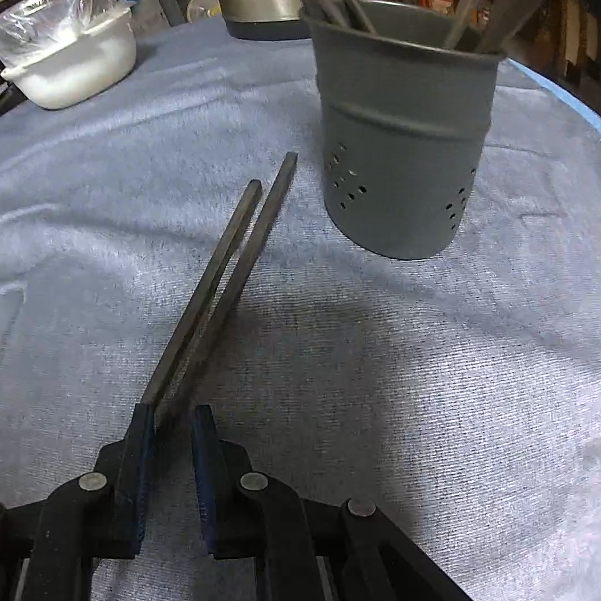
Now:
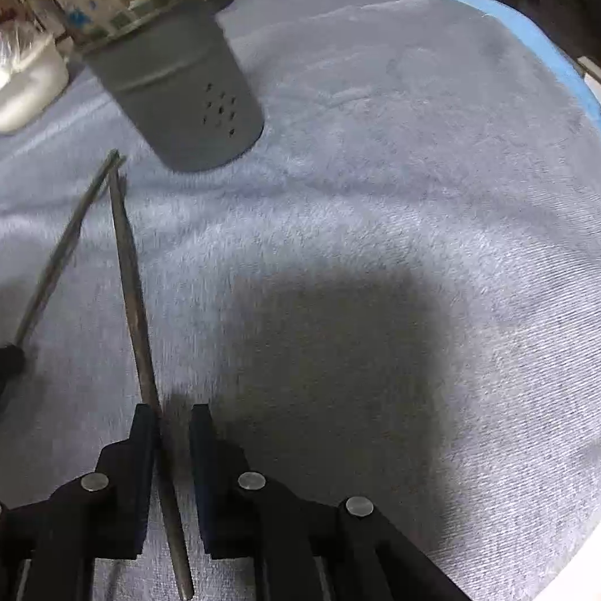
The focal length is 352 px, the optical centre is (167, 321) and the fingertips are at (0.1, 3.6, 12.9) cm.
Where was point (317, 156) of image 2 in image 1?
[515, 284]
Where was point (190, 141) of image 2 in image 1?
[410, 220]
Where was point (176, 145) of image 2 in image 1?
[382, 215]
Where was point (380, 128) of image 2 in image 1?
[556, 264]
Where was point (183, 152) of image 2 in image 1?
[390, 227]
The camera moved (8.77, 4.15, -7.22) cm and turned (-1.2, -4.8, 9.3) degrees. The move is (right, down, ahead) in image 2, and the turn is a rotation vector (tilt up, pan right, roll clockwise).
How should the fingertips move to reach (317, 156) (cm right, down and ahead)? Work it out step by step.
Match in image 1: (515, 284)
Lens distortion: too large to triangulate
Estimated depth ≈ 16.0 cm
Right of the camera ≈ 7.9 cm
Down from the camera ≈ -8.8 cm
Offset = (right, down, depth) - fingertips = (7.9, -8.8, 16.0) - (0.1, 3.6, 12.9) = (7.8, -12.4, 3.1) cm
Is that point where the fingertips would close? no
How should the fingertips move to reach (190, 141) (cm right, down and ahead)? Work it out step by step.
Match in image 1: (410, 220)
Lens distortion: too large to triangulate
Estimated depth ≈ 17.4 cm
Right of the camera ≈ 1.2 cm
Down from the camera ≈ -9.9 cm
Offset = (right, down, depth) - fingertips = (1.2, -9.9, 17.4) - (0.1, 3.6, 12.9) = (1.1, -13.5, 4.5) cm
Is that point where the fingertips would close? no
